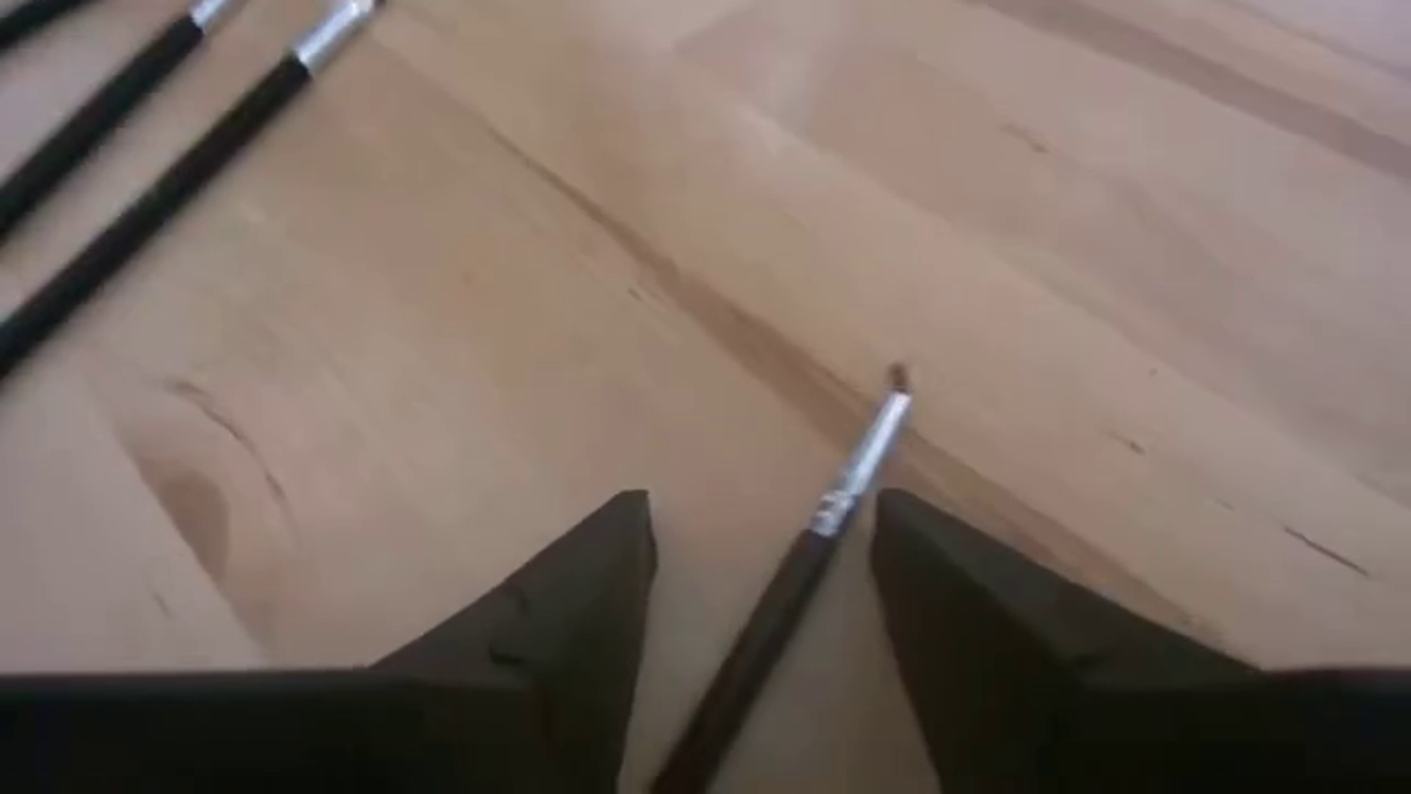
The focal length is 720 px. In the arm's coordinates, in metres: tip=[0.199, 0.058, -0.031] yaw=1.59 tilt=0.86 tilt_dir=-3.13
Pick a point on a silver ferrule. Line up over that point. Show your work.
Silver ferrule: pixel (849, 488)
Where the gripper would land: (768, 521)
Offset right in the picture ≈ 0.012 m
Offset up in the picture ≈ 0.003 m
Picture right, in the arm's axes = (cos(yaw), sin(yaw)) = (cos(1.59), sin(1.59)) = (-0.019, 1.000)
Picture up, in the arm's axes = (-sin(yaw), cos(yaw)) = (-1.000, -0.019)
Move = offset right · picture right + offset up · picture up = 0.012 · (-0.019, 1.000) + 0.003 · (-1.000, -0.019) = (-0.003, 0.012) m
Target = tip + move = (0.199, 0.058) + (-0.003, 0.012) = (0.196, 0.070) m
Length of the move = √((-0.003)² + 0.012²) = 0.012 m
Lined up before moving (within 0.02 m)? 0.012 < 0.02, so yes
